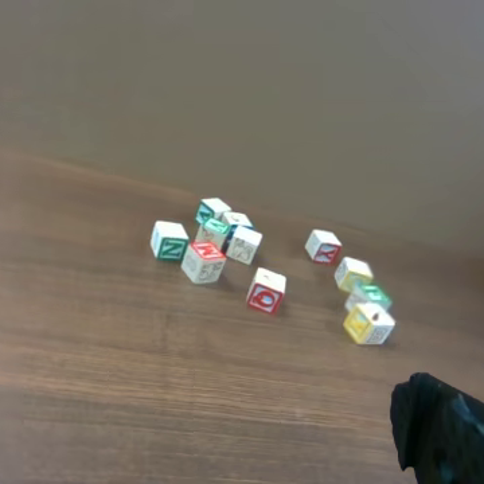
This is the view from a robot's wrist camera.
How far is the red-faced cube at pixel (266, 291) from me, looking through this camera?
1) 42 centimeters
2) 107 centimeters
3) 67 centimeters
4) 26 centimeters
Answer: 1
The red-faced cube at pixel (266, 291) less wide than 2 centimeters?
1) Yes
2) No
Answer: 2
